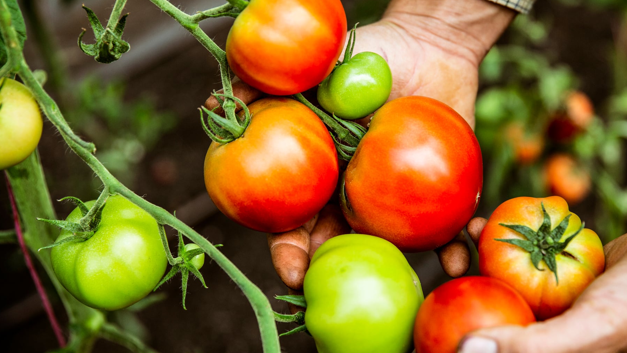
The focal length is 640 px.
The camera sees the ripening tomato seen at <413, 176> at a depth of thirty-two centimetres.
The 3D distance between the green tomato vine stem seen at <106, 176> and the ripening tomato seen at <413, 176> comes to fifteen centimetres.
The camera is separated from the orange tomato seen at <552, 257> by thirty-one centimetres.
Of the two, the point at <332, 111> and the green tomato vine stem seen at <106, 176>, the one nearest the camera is the green tomato vine stem seen at <106, 176>.
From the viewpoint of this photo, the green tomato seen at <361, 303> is thirty centimetres away.
